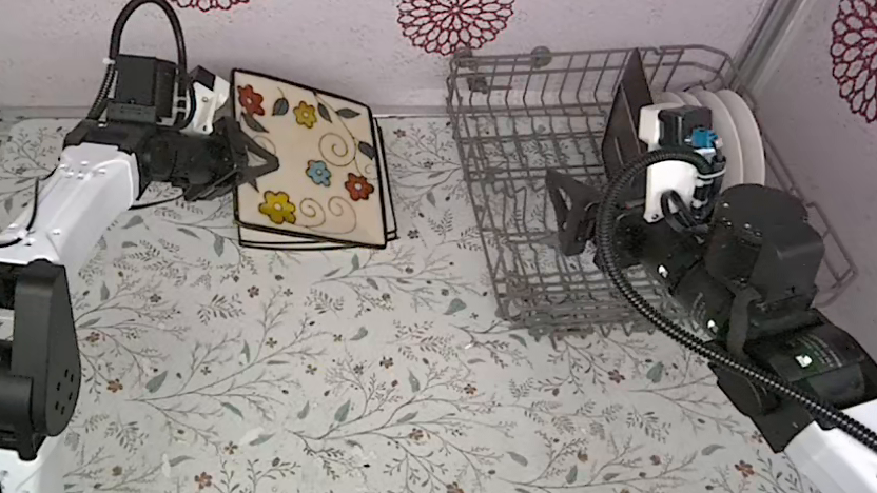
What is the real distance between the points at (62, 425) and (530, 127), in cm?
86.5
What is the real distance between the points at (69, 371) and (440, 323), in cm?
54.5
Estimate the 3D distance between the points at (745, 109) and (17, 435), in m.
0.914
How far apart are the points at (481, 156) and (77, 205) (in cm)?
70.2
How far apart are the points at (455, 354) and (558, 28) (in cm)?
52.0
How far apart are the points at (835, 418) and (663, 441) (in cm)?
45.3
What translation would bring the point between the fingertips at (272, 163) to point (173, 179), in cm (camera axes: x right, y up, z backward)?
-9.9, -2.0, 10.6
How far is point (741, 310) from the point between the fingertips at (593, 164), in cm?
21.9
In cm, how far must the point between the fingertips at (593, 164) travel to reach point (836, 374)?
27.2
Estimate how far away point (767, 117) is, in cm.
119.3
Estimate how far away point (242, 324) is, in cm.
99.5
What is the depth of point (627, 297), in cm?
54.0
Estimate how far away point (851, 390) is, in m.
0.503
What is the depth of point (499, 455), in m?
0.893
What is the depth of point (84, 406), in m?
0.932
